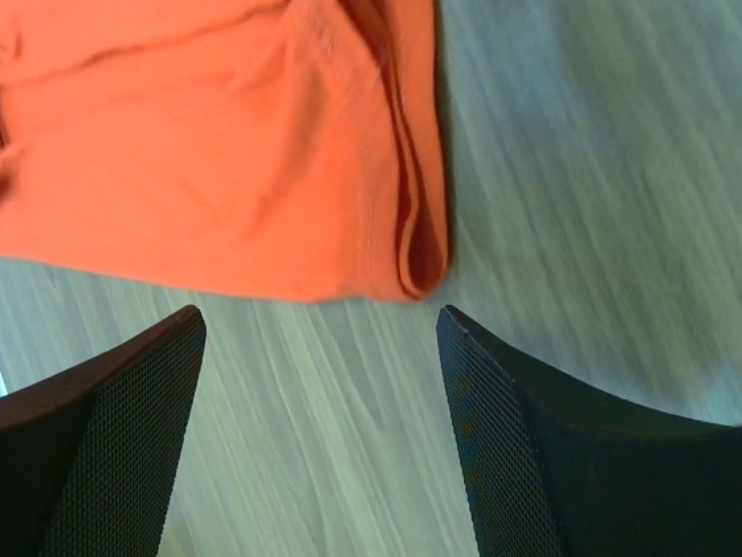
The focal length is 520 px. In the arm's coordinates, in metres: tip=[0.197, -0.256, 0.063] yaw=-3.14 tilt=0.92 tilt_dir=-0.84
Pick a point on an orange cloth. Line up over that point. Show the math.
Orange cloth: at (182, 106)
Where the gripper would land: (399, 284)
Gap right in the image ~ -0.132 m
Gap up in the image ~ 0.062 m
Image right, in the arm's axes = (cos(yaw), sin(yaw)) = (cos(-3.14), sin(-3.14)) = (-1.000, -0.002)
Image up, in the arm's axes = (-sin(yaw), cos(yaw)) = (0.002, -1.000)
Move = gap right * image right + gap up * image up = -0.132 * (-1.000, -0.002) + 0.062 * (0.002, -1.000) = (0.132, -0.062) m
New position = tip + move = (0.197, -0.256) + (0.132, -0.062) = (0.329, -0.318) m
Distance to move = sqrt(0.132**2 + (-0.062)**2) = 0.146 m
Lined up before the move (within 0.02 m)? 0.146 >= 0.02, so no
